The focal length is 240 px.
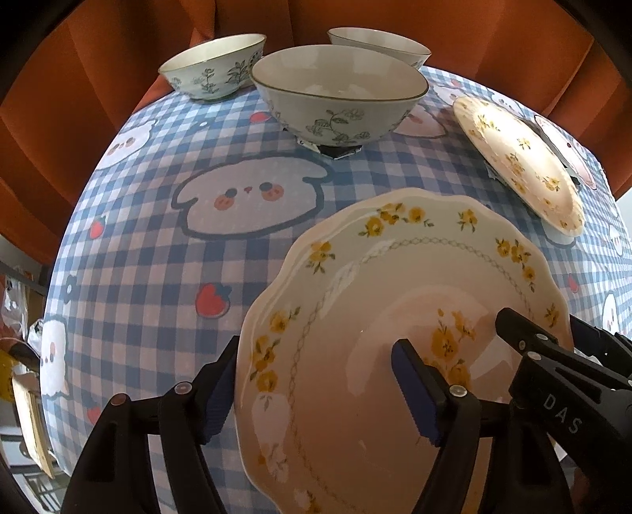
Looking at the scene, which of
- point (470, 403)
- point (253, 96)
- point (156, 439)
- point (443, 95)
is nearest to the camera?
point (470, 403)

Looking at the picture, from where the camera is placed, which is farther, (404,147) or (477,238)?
(404,147)

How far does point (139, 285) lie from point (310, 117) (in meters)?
0.158

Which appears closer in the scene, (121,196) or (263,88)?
(263,88)

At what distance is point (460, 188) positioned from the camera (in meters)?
0.176

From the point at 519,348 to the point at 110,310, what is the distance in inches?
10.53

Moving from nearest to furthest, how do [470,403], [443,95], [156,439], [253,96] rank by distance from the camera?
[470,403]
[156,439]
[253,96]
[443,95]

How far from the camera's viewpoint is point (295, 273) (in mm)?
107

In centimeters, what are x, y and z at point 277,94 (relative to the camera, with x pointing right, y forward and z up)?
(-2.3, 10.7, 10.2)

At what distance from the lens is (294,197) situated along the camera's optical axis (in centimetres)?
16.4

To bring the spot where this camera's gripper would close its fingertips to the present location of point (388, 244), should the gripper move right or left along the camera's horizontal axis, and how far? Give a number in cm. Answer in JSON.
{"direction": "right", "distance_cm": 3.9}

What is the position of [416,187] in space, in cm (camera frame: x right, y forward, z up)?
(7.7, 17.2, 7.0)

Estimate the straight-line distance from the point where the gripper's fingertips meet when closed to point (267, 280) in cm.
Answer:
4.6

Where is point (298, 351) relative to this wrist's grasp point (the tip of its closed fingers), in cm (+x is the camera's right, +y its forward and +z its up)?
(-0.9, -2.0, 0.0)

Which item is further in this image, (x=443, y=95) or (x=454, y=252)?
(x=443, y=95)

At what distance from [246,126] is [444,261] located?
209 mm

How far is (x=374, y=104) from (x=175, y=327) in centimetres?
17.2

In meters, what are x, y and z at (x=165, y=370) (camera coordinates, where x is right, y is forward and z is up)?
(-0.094, 0.120, -0.058)

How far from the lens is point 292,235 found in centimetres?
15.3

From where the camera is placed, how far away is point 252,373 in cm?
9.1

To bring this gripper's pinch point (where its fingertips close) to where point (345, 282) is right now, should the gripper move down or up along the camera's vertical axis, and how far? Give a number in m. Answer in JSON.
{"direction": "up", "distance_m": 0.031}

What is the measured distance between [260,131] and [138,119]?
0.219 meters

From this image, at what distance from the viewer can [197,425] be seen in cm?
5.9

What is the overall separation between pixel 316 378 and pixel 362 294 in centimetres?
4.9

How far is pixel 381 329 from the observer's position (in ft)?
0.414

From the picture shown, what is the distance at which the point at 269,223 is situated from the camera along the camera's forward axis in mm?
156

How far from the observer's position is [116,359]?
118 millimetres
